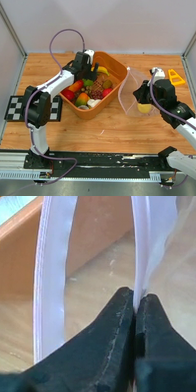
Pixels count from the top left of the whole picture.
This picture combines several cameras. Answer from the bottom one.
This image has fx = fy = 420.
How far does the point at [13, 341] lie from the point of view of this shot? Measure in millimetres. about 474 mm
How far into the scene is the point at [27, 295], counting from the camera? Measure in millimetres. about 413 mm
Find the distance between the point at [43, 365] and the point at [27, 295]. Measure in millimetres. about 330 mm
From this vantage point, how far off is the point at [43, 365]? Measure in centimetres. about 8.8 cm
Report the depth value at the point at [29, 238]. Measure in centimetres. about 29.3 cm
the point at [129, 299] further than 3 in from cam yes
